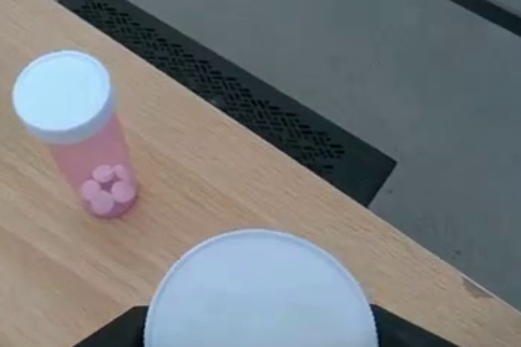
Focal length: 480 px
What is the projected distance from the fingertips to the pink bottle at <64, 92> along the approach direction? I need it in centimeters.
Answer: 3.5
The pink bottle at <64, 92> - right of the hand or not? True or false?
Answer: false
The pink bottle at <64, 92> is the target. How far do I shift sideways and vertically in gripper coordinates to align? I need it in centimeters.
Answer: left: 4.9 and up: 4.9
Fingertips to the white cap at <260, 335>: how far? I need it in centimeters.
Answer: 2.1
